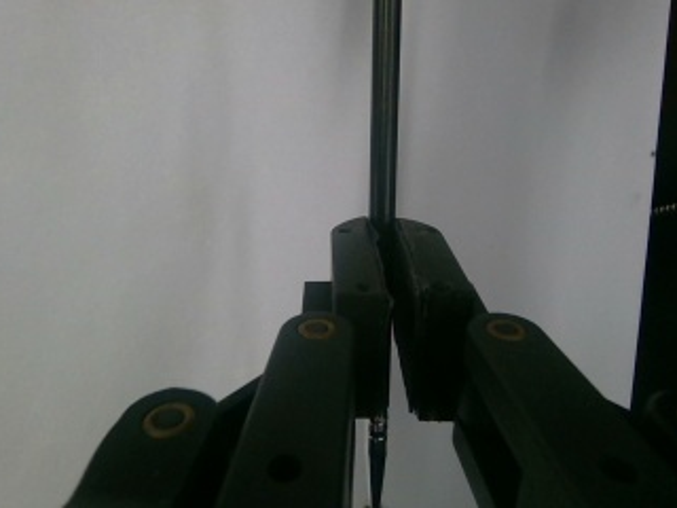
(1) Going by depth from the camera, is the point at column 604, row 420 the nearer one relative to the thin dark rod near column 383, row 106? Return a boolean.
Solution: true
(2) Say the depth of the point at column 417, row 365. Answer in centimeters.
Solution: 8.3 cm
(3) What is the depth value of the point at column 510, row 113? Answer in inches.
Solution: 7.3 in
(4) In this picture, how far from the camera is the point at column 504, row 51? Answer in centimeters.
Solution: 18.3 cm
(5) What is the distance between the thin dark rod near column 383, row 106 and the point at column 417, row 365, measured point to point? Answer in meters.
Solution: 0.060 m
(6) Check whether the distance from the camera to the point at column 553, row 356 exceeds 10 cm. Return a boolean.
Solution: false
